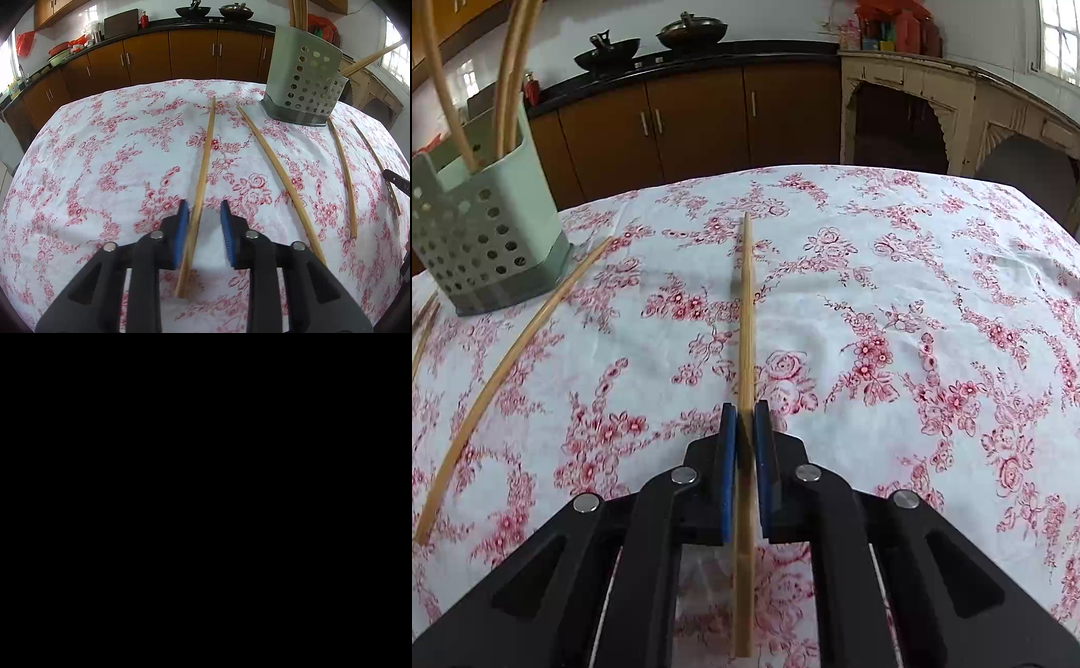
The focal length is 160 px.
**Compared with the spot at pixel column 266, row 72, is the pale green holder at pixel column 305, row 85 closer to the camera? Answer in JSON.**
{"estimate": true}

**Compared with the spot at pixel column 125, row 189, is the spot at pixel column 207, row 36 closer to the camera? Answer in JSON.**
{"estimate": false}

**Compared with the spot at pixel column 130, row 215, is the wooden chopstick at pixel column 205, row 164 closer to the camera? Answer in JSON.**
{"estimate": false}

**Compared with the spot at pixel column 206, row 195, is the table at pixel column 90, row 159 closer to the camera? Answer in JSON.**
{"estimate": false}

**Let me know whether the spot at pixel column 130, row 262 is farther from the camera than 10 cm. Answer in JSON.**
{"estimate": false}

